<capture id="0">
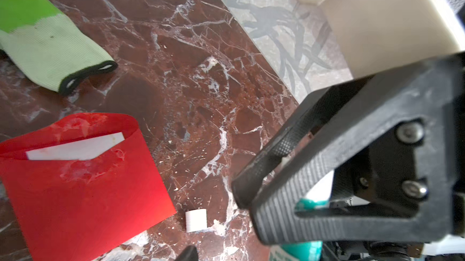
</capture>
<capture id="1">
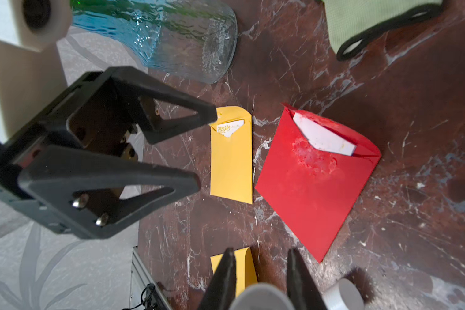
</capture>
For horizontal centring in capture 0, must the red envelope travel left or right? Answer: Right
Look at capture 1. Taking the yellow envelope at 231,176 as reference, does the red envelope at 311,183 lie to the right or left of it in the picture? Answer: Right
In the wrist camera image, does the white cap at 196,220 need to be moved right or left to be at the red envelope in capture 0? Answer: Left
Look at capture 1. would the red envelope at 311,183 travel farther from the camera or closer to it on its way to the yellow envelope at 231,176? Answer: Farther
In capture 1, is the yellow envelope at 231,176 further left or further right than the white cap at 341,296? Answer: Left
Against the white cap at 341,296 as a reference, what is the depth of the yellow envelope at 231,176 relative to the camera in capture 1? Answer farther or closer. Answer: Farther
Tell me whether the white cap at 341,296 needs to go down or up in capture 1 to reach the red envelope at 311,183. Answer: Up
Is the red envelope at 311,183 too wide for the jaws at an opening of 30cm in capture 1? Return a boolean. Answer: False
